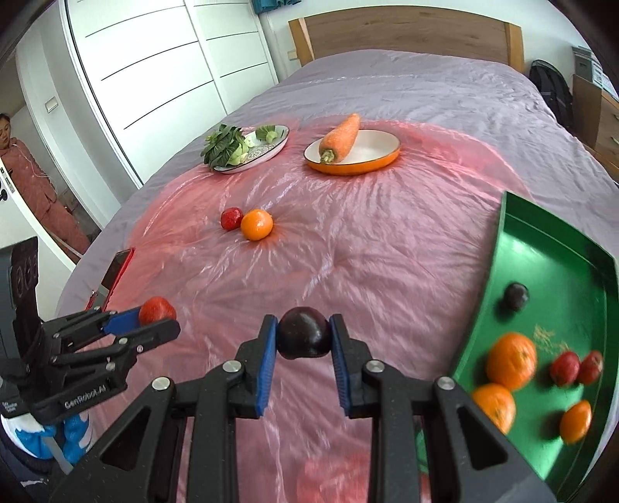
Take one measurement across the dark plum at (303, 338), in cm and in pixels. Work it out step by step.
Actual span ≈ 2.5 cm
Edges: (302, 307), (304, 358)
Span in the image = √((304 - 302)² + (358 - 307)²) = 51 px
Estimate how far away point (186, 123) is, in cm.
102.0
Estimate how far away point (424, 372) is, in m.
0.151
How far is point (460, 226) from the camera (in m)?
0.224
